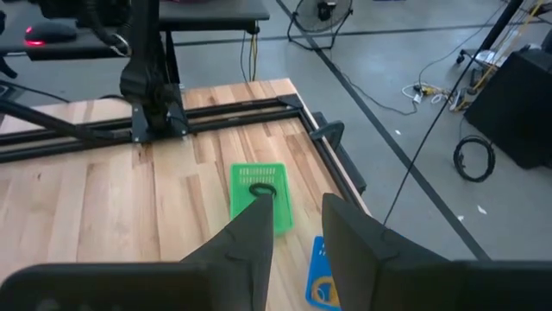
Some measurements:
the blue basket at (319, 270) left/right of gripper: Right
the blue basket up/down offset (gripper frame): Down by 12.4 in
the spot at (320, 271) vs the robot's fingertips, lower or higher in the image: Lower
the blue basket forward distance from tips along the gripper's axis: 12.0 in
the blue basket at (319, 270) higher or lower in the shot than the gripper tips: Lower
